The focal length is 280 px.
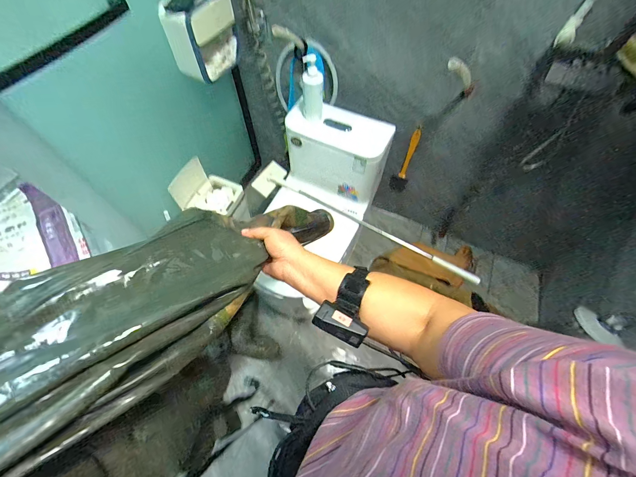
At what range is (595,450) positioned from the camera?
0.141m

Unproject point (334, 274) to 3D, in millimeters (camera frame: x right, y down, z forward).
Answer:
(23, 53, 409)

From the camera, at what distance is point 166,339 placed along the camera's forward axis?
33.5cm

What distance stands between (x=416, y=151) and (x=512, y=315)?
3.397 ft

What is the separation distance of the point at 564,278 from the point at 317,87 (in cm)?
132.1

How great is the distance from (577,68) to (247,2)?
3.386 ft

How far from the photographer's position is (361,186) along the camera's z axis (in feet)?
3.790

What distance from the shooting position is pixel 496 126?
104.9cm

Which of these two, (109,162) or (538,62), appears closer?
(538,62)

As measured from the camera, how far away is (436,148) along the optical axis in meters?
1.306

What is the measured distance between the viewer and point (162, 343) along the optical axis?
33.2 centimetres

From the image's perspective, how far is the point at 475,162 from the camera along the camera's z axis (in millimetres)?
1235

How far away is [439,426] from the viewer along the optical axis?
0.203 meters

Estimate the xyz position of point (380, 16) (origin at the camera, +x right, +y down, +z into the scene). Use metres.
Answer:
(0.212, -0.753, 0.957)

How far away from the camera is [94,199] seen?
0.964 m

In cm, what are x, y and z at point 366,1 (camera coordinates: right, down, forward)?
(16.2, -78.9, 94.0)

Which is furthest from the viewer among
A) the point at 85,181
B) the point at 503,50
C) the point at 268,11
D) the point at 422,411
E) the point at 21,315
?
the point at 268,11

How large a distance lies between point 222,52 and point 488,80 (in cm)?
96.5

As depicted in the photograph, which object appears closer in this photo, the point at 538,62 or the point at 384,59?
the point at 538,62

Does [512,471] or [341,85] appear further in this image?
[341,85]

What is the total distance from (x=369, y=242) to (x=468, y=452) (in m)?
1.574

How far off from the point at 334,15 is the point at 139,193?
0.979 meters

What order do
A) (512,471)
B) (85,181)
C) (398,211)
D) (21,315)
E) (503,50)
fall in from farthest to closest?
(398,211)
(85,181)
(503,50)
(21,315)
(512,471)
